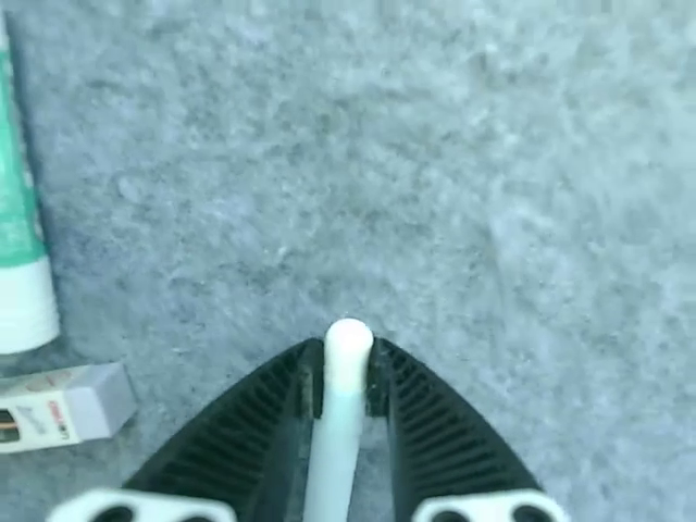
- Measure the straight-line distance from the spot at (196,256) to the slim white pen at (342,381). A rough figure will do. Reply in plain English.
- They're about 5 centimeters apart.
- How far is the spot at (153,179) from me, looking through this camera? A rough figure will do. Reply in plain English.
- Around 12 centimeters.
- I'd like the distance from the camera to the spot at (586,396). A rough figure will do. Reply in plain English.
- I'd estimate 14 centimeters.
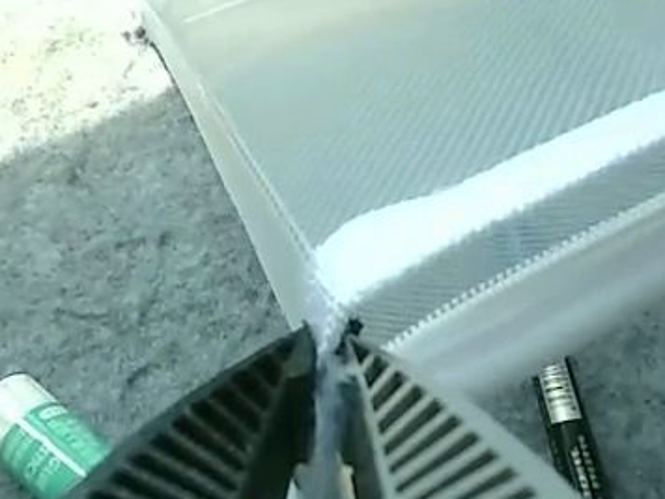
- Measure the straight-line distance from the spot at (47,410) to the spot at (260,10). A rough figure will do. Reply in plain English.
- They're about 15 centimeters apart.
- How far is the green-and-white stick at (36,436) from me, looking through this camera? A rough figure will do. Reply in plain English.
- Around 21 centimeters.
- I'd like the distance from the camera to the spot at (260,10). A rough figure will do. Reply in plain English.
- I'd estimate 29 centimeters.
